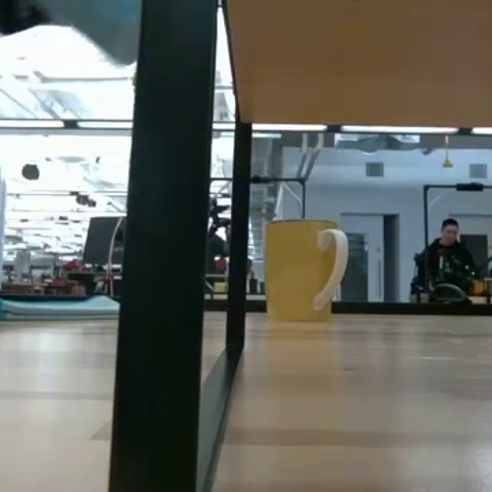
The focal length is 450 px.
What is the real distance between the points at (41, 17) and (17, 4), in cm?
2.5
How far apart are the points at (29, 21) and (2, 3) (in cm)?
2.5
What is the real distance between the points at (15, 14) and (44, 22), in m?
0.025
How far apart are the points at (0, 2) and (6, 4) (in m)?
0.007
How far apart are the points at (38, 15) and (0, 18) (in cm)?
4.6
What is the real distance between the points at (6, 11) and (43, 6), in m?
0.036
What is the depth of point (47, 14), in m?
0.429
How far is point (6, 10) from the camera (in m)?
0.408
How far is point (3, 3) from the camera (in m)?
0.399
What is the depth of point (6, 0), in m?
0.399
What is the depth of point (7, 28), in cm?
40.8
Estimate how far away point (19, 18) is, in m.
0.414
